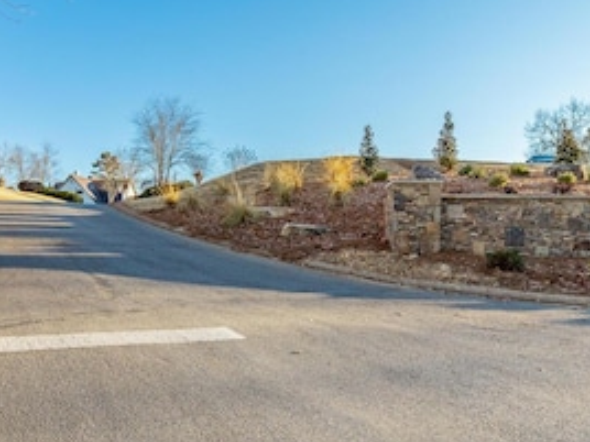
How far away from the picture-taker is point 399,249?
33.5 feet

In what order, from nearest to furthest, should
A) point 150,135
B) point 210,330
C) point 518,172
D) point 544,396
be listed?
point 544,396, point 210,330, point 518,172, point 150,135

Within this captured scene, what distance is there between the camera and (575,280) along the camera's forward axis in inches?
347

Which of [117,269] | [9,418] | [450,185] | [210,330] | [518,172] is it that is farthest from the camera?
[518,172]

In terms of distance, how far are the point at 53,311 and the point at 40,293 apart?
3.15ft

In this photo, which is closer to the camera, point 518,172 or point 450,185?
point 450,185

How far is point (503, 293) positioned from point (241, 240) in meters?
5.69

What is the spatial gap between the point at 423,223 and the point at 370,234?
1.33m

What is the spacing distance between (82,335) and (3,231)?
870 cm

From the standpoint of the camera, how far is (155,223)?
54.7 feet

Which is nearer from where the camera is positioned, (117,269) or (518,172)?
(117,269)

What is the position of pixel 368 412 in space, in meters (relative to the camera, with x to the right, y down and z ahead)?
(0.39, 1.06, 3.30)

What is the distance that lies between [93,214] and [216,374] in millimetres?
16673

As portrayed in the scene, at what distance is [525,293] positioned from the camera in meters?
8.10

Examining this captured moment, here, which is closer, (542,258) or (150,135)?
(542,258)

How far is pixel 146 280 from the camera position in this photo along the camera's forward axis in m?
7.73

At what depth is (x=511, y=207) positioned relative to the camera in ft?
34.3

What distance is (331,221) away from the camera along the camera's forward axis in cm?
1263

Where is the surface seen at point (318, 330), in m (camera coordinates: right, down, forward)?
(0.18, 1.00, 5.39)

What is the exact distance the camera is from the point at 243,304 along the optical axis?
6534mm

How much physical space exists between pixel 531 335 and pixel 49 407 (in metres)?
4.30

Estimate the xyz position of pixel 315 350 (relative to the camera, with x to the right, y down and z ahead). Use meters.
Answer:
(0.14, 1.02, 4.66)

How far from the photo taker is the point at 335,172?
14379 mm
